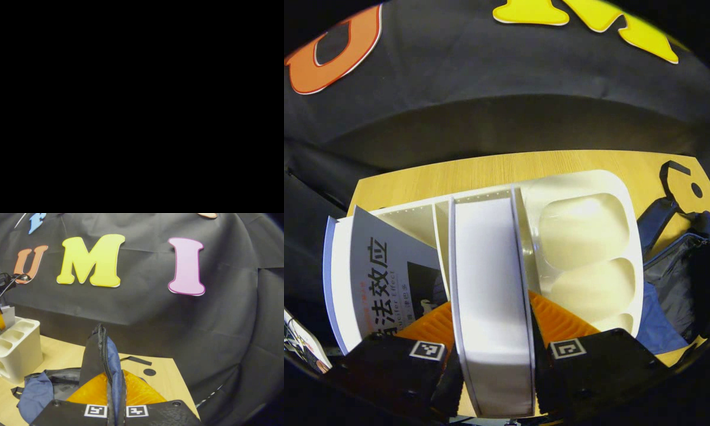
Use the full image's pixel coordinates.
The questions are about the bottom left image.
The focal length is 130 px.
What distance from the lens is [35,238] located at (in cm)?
49.2

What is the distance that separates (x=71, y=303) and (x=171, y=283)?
47.2 cm

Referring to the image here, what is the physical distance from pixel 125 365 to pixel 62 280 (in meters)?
0.565

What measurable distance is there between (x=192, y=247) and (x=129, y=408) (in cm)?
64.2

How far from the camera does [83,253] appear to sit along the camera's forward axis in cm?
53.2

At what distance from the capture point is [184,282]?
1.681ft

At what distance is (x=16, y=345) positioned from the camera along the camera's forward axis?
228mm

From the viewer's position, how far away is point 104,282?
1.809 ft

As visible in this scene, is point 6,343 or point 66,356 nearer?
point 6,343

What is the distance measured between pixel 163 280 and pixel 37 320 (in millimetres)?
727

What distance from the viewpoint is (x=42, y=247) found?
51.5 centimetres

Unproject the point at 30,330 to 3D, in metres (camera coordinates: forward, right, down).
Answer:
(0.314, -0.356, 0.036)

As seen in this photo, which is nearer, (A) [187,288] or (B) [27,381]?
(B) [27,381]

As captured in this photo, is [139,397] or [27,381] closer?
[139,397]

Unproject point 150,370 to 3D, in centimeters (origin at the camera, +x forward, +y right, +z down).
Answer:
(53.4, 4.3, 24.5)

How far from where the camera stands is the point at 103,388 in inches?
3.71

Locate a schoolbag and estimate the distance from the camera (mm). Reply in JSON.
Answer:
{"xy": [35, 394], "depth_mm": 210}

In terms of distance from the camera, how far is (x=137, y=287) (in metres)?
0.544
